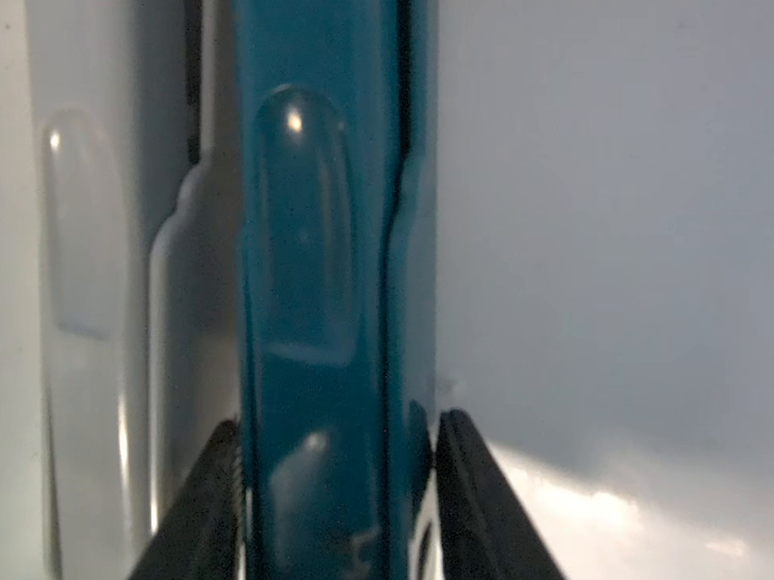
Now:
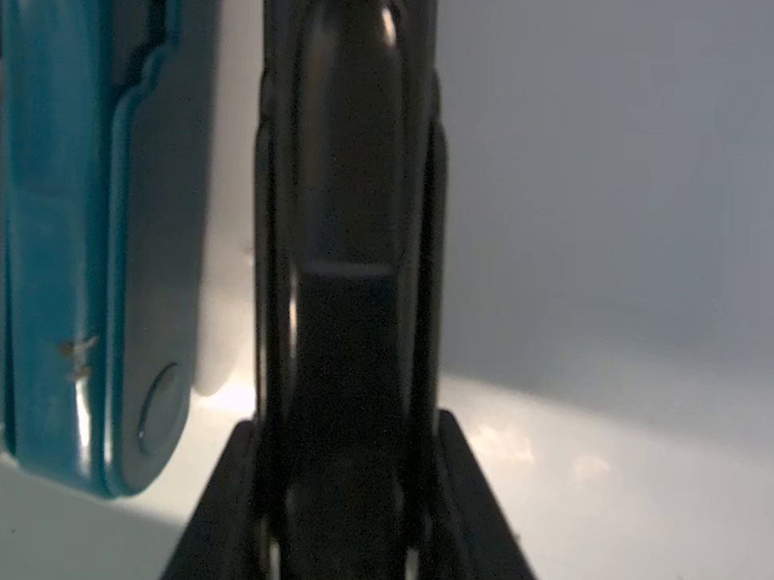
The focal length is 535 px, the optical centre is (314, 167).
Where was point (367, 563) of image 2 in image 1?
moved
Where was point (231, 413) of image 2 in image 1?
hidden
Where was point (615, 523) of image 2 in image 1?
out of view
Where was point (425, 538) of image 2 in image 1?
on the gripper
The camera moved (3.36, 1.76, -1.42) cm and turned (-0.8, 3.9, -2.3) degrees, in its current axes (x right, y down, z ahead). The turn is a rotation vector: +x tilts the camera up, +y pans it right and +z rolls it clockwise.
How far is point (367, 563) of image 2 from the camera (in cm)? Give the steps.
Same point in image 1: it moved, so can't triangulate
Depth ≈ 7.2 cm
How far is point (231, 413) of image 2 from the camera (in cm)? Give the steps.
Same point in image 1: hidden, so can't triangulate
Depth ≈ 12.5 cm
